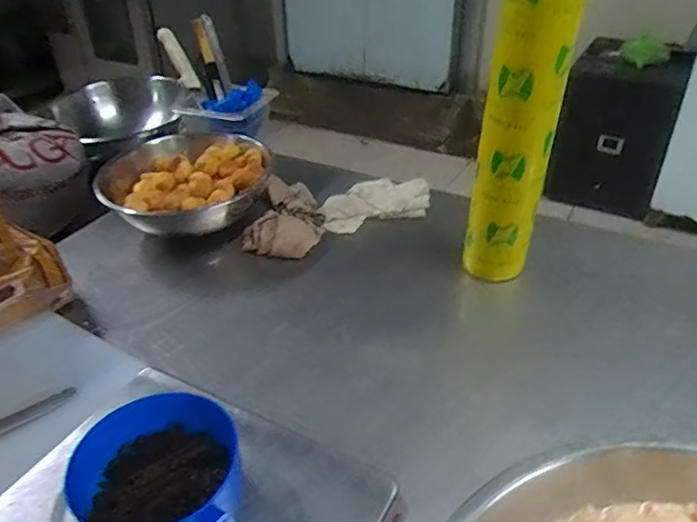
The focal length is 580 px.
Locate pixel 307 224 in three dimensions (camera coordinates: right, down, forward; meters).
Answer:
(-0.069, -0.061, 0.956)

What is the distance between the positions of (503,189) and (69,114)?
96.8cm

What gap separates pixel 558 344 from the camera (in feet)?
2.464

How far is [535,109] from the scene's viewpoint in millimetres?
704

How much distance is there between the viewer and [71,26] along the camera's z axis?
232.9 cm

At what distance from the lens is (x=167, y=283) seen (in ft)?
2.838

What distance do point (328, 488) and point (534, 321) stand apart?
421mm

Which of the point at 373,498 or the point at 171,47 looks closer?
the point at 373,498

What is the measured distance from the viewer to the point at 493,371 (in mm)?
724

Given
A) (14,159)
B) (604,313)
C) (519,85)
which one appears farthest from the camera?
(14,159)

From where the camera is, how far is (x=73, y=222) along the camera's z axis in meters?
1.002

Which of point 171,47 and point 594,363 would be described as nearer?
point 594,363

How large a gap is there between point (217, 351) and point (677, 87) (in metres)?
2.069

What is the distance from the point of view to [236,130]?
1.044m

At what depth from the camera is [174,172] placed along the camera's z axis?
0.949 metres

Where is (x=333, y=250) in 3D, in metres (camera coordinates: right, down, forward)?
(-0.024, -0.016, 0.938)

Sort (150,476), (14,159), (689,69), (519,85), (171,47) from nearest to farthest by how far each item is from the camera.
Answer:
1. (150,476)
2. (519,85)
3. (14,159)
4. (171,47)
5. (689,69)

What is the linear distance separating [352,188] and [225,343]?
15.03 inches

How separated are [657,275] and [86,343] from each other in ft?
2.600

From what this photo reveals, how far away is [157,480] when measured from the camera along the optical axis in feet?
1.443

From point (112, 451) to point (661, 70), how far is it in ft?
7.582

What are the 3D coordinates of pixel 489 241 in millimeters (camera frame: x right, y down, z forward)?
(201, -28, 820)

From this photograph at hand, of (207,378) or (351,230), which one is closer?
(207,378)
